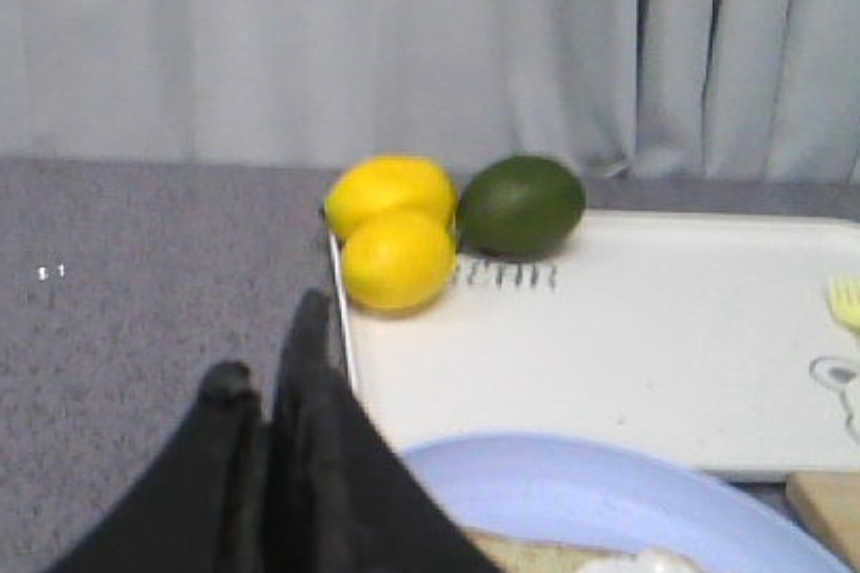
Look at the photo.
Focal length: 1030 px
Which side edge of the image, left or right, would the plate at x=576, y=491 reach first if pushed sideways along the shortest route out? right
From which side should air be blown at the white tray at x=675, y=336 to move it away from the photo's middle, right or left? left
